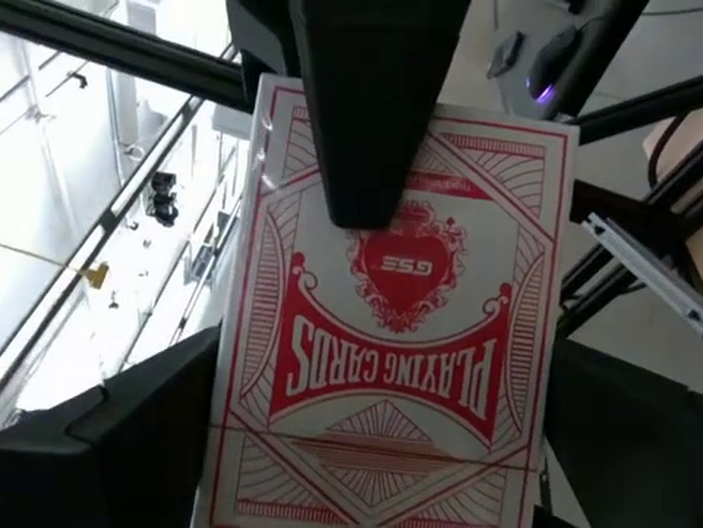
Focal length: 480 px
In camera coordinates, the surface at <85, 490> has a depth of 5.5 centimeters.
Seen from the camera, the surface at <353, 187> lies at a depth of 8.8 centimeters.
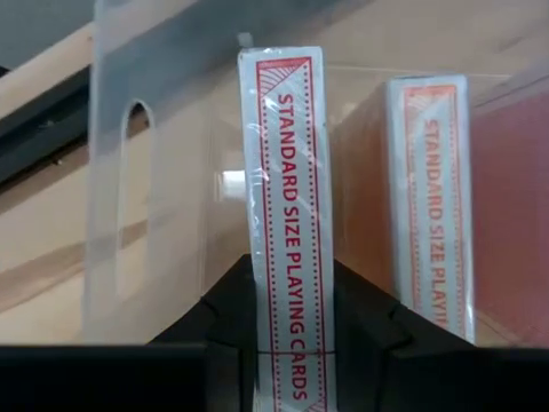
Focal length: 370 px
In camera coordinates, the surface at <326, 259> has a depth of 8.0 centimeters.
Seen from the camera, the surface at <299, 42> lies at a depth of 15.6 centimeters.
